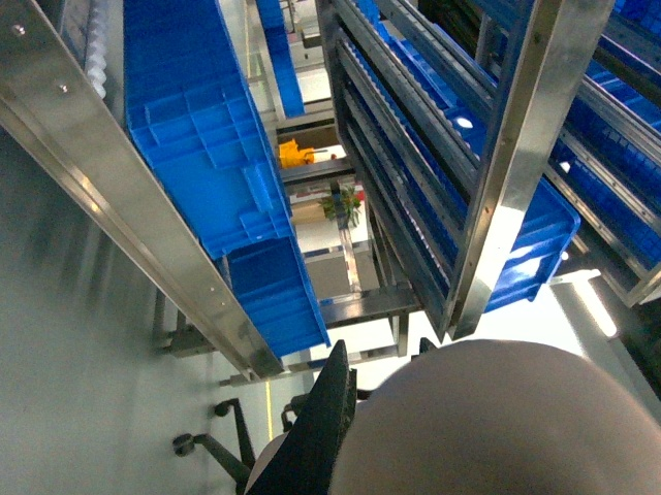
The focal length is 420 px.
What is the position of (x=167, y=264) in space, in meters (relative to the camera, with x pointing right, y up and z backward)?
(-0.237, -0.010, -0.567)

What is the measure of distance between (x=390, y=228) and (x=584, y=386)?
1.400 m

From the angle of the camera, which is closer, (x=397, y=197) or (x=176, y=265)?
(x=176, y=265)

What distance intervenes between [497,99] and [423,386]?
0.556 meters

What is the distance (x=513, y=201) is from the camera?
685 mm

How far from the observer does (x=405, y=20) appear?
854mm

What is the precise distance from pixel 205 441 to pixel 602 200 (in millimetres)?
1410

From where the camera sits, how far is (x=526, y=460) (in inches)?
2.44

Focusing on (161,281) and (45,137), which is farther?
(161,281)

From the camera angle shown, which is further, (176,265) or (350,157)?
(350,157)

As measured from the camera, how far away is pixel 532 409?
2.61 inches

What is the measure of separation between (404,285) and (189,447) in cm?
81.7

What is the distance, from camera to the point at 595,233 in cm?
126.3

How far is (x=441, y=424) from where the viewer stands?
0.224 ft

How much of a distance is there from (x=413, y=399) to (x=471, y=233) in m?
0.737

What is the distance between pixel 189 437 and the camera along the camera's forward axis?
1183 millimetres

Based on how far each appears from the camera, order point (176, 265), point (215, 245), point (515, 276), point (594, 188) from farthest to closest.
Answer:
point (594, 188)
point (515, 276)
point (215, 245)
point (176, 265)

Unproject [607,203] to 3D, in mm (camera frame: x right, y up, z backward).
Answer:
(777, 157, -1204)

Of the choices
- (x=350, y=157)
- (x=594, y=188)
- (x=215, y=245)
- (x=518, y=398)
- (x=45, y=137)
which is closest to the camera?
(x=518, y=398)

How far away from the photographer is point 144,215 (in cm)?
51.2

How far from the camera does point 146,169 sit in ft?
1.551

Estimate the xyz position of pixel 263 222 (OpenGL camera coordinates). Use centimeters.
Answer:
(-14.1, 6.4, -76.0)

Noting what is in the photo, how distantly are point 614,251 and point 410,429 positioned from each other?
1.383 meters
